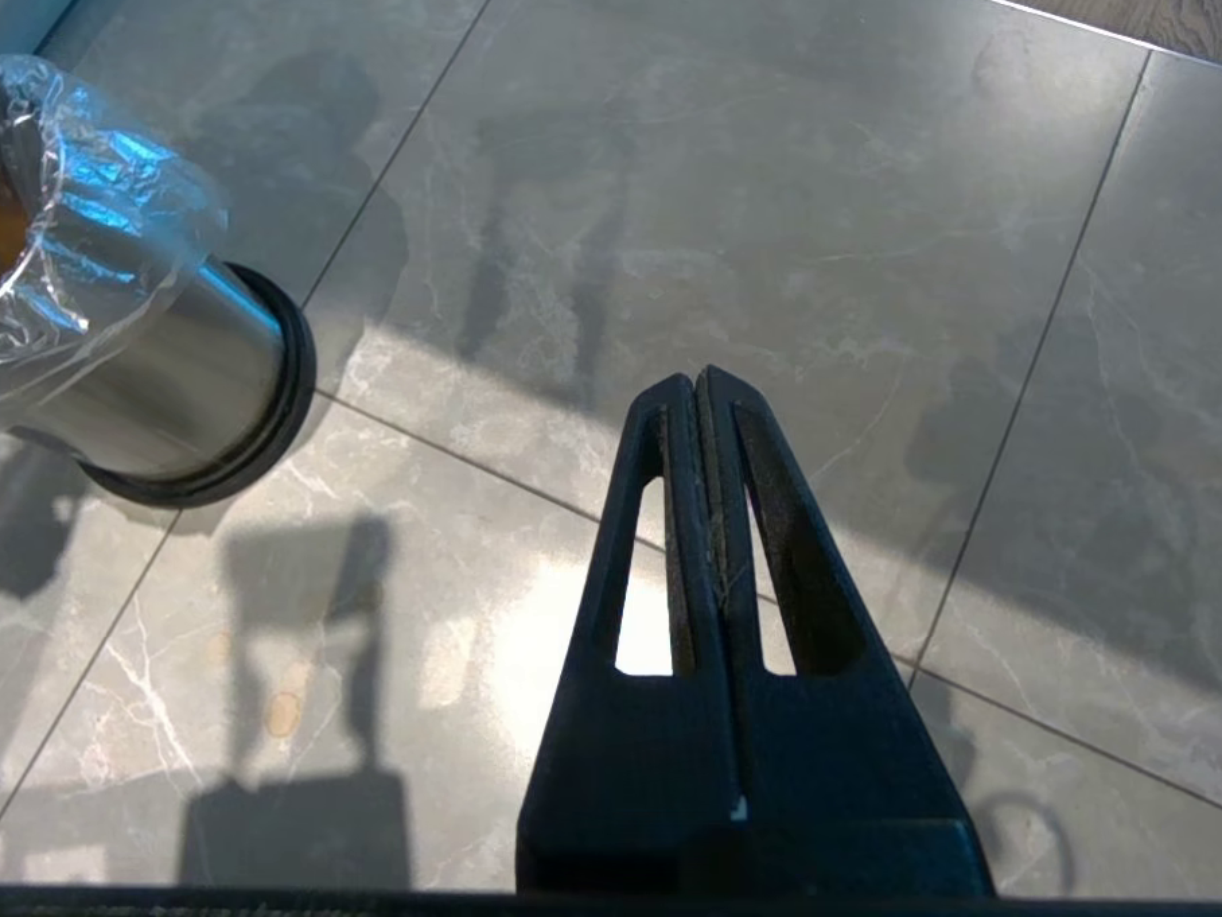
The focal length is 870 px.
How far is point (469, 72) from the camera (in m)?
0.812
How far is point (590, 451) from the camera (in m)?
0.704
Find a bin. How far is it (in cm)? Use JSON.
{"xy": [4, 299], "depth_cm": 46.2}
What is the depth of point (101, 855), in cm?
60.4
